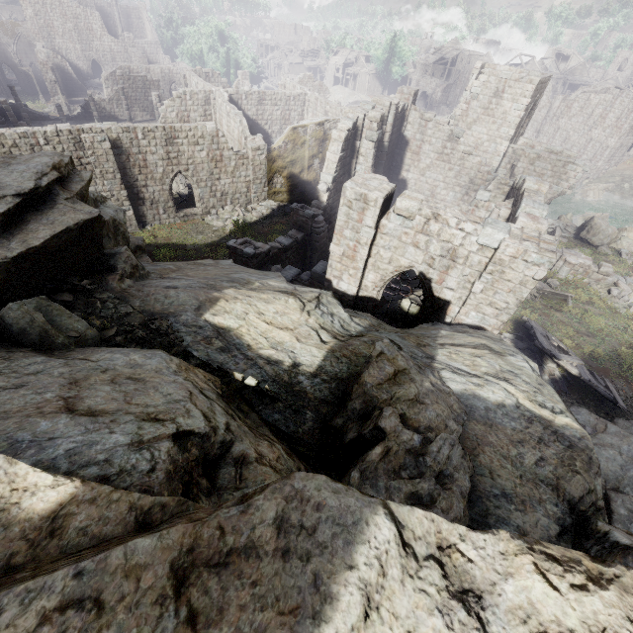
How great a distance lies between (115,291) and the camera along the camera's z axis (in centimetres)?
587

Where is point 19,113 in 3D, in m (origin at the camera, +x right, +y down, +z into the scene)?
(-34.45, -23.56, 36.69)

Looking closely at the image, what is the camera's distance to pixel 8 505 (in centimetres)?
176

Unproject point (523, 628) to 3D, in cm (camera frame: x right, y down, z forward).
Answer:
(105, 158, 160)

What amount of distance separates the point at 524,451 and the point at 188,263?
8.80 meters

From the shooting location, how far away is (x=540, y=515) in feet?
12.9

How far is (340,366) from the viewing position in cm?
514

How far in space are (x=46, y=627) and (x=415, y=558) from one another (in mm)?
1628

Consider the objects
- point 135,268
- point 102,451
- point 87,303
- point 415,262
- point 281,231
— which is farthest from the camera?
point 281,231

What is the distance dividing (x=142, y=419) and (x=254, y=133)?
35.3 meters

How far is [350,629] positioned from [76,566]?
1.19 metres

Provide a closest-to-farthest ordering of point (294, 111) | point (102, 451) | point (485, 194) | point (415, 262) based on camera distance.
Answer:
1. point (102, 451)
2. point (415, 262)
3. point (485, 194)
4. point (294, 111)

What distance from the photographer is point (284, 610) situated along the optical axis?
1386 millimetres

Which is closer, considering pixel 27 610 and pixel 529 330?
pixel 27 610

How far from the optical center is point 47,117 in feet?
125

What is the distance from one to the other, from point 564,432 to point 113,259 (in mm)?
8741

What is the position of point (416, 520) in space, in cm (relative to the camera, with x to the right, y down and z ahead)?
(59, 120, 186)

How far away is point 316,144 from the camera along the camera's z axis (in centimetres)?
2525

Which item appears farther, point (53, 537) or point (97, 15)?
point (97, 15)

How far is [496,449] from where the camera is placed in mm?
4461

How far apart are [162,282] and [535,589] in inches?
275

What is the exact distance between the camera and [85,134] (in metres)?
18.3

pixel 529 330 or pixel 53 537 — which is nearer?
pixel 53 537
